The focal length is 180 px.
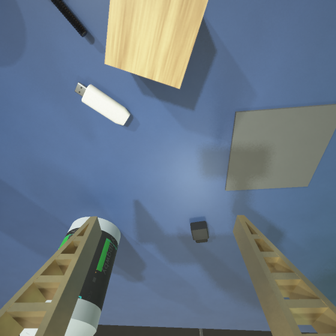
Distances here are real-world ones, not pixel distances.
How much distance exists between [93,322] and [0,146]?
0.177 m

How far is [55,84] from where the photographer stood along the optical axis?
132 millimetres

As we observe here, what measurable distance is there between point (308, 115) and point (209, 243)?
0.189m

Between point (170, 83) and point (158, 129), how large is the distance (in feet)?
0.195

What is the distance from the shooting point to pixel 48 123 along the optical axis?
0.490ft

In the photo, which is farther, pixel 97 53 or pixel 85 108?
pixel 85 108

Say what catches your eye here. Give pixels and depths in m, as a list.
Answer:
- block [153,37]: 0.083 m
- tile [278,146]: 0.156 m
- plug [102,103]: 0.132 m

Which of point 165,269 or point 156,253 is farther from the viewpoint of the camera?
point 165,269

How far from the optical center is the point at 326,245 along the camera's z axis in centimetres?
24.6

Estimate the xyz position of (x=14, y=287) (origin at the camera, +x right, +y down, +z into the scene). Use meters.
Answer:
(-0.290, 0.226, 0.337)

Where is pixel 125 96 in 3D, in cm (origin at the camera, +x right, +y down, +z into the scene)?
(-3.3, -5.5, 13.6)

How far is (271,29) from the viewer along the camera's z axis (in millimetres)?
112

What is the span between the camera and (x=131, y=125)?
0.490 feet

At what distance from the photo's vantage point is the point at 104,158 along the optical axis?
0.552 feet

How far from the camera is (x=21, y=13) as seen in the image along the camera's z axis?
10.9 cm

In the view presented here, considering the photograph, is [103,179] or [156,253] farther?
[156,253]

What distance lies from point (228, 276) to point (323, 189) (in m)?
0.205

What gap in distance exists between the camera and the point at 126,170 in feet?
0.578
